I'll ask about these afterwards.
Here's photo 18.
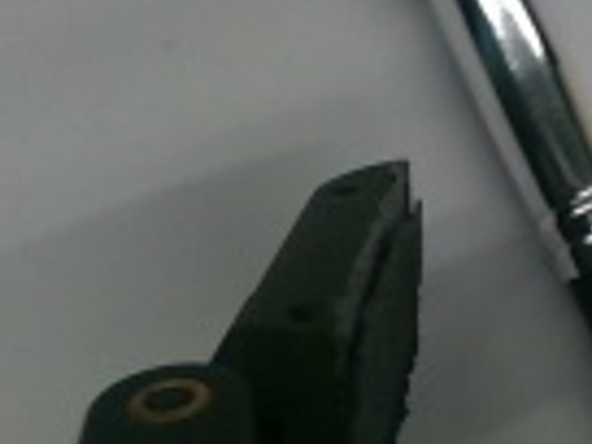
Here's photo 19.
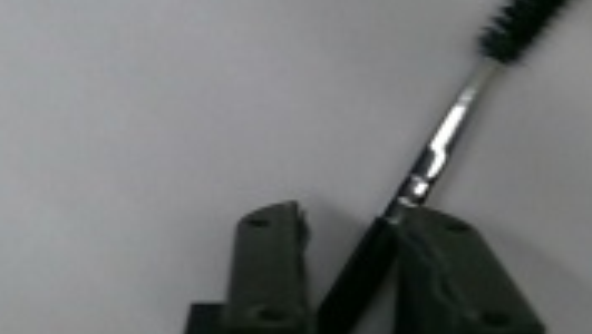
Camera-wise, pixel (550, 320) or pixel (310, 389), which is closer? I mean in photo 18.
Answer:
pixel (310, 389)
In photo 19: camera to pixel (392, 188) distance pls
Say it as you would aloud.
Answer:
eleven centimetres
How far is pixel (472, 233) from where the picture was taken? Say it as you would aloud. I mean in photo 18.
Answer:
thirteen centimetres
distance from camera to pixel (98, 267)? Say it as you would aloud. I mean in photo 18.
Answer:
thirteen centimetres
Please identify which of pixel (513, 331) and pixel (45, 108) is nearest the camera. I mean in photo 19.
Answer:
pixel (513, 331)
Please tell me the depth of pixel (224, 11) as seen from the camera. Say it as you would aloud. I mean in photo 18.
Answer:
fourteen centimetres
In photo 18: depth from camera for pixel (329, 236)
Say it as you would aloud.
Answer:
nine centimetres
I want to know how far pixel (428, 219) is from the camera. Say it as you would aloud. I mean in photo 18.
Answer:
thirteen centimetres
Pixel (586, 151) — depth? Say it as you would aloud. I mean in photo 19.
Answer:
eleven centimetres
